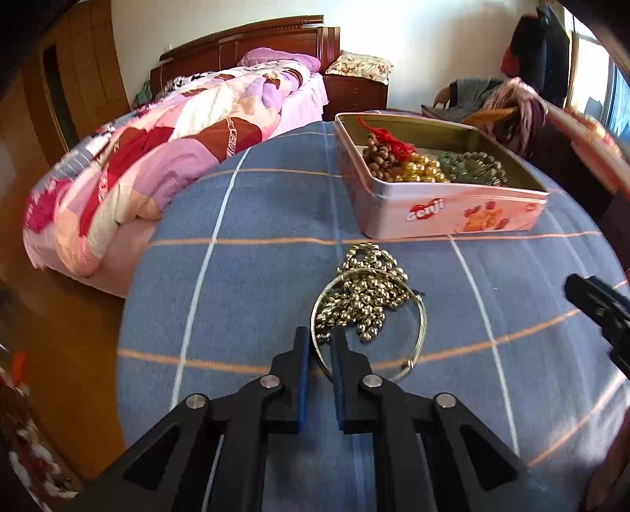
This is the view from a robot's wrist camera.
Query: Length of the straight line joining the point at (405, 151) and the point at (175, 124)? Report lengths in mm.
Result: Roughly 708 millimetres in a straight line.
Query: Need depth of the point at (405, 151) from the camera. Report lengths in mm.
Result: Roughly 191 millimetres.
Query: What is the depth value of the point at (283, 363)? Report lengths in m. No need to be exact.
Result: The depth is 0.09 metres.
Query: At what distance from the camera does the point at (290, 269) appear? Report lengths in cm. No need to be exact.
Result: I'd say 15 centimetres.
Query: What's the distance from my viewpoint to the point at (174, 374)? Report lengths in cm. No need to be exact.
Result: Around 10 centimetres.
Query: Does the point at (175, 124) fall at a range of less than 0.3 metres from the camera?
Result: No.
